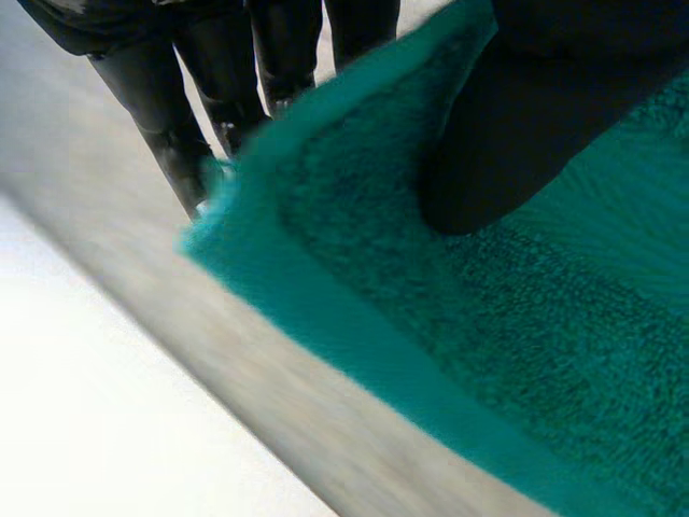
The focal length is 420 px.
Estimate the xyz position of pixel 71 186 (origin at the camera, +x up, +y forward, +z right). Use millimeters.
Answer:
(148, 825, -539)

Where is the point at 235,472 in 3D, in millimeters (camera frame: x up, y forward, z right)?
(-300, 599, -157)

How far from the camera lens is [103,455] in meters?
0.591

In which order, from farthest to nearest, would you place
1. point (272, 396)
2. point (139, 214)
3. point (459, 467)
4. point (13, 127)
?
1. point (13, 127)
2. point (139, 214)
3. point (272, 396)
4. point (459, 467)

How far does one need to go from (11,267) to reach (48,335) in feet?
0.584

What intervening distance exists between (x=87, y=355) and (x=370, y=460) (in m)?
0.467

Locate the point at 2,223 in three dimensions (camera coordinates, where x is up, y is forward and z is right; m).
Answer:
(0.076, 0.821, -0.672)

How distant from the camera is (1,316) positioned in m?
0.674

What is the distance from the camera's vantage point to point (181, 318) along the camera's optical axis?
2.290 ft

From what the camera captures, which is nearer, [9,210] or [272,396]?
[272,396]

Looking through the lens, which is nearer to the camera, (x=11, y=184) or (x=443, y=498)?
(x=443, y=498)

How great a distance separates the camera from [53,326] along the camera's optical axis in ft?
2.243

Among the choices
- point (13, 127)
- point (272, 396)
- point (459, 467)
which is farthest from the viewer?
point (13, 127)

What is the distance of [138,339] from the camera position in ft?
2.327

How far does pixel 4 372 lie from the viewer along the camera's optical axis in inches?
24.39

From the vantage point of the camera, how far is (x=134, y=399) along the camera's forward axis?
24.92 inches

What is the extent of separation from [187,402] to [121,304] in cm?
23.6

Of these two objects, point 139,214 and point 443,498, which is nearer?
point 443,498

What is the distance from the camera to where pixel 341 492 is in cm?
56.5

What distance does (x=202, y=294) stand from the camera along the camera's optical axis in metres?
0.685

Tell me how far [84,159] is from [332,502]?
760 mm

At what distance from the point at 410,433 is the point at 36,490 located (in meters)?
0.509
